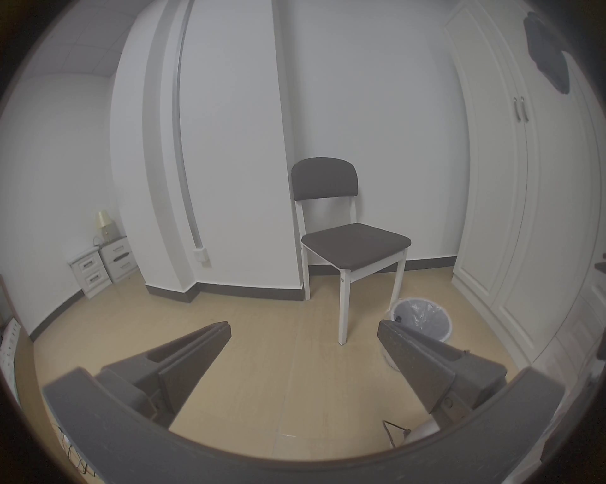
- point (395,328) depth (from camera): 7.3 centimetres
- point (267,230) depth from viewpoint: 84.3 centimetres
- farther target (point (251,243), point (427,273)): point (427,273)
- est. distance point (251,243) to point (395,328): 87.9 centimetres
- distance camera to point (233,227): 86.5 centimetres
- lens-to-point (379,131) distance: 81.6 centimetres
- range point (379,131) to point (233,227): 104.5 centimetres
